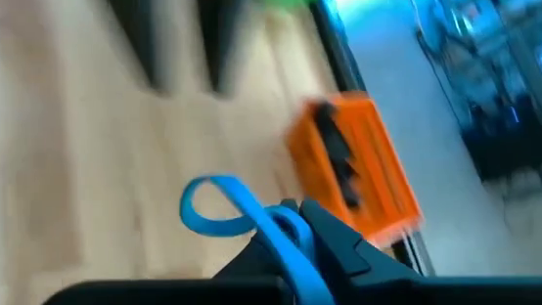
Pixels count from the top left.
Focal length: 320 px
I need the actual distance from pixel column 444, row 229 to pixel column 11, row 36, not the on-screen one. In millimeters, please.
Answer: 2217 millimeters
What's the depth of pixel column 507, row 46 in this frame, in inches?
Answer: 103.7 inches
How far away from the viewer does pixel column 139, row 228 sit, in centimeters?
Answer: 24.2 centimeters
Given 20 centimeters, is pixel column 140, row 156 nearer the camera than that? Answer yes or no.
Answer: no
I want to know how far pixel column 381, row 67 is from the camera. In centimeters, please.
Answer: 226.9 centimeters
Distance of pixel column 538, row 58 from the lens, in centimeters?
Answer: 236.5 centimeters
